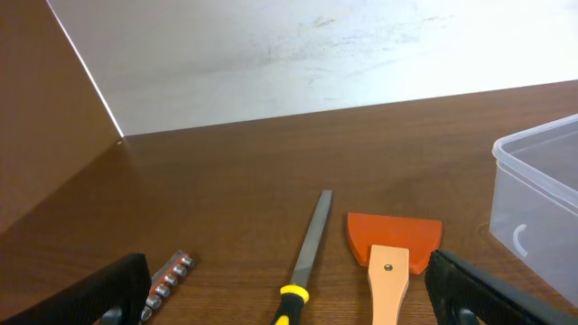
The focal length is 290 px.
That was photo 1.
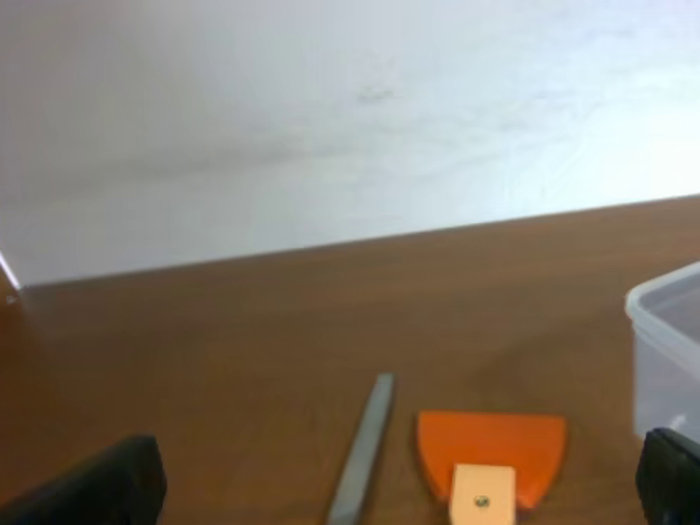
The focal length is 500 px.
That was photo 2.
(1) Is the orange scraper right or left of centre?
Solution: right
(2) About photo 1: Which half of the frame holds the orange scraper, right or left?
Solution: right
